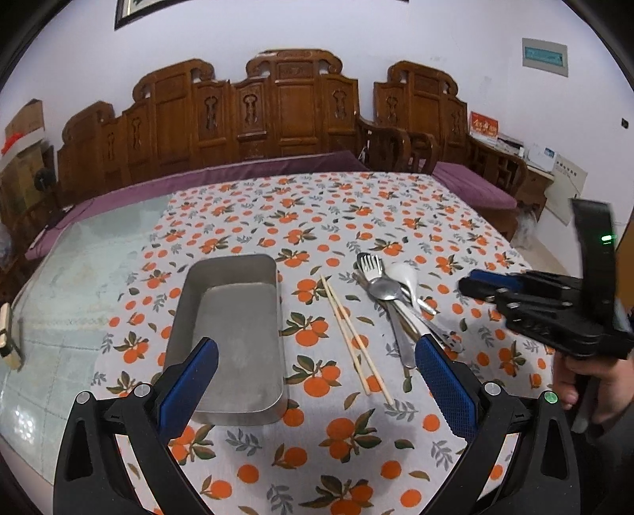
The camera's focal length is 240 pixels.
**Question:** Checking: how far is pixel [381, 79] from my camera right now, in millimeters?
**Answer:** The depth is 1079 mm.

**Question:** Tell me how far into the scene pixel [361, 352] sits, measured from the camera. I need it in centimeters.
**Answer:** That's 27.3 cm.

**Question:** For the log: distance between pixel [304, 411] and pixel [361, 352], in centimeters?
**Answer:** About 9.7 cm apart.

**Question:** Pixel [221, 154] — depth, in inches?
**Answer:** Around 44.9 in.

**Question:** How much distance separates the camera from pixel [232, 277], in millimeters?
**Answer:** I'd estimate 340 mm.

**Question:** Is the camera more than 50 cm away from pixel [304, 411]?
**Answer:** Nope.

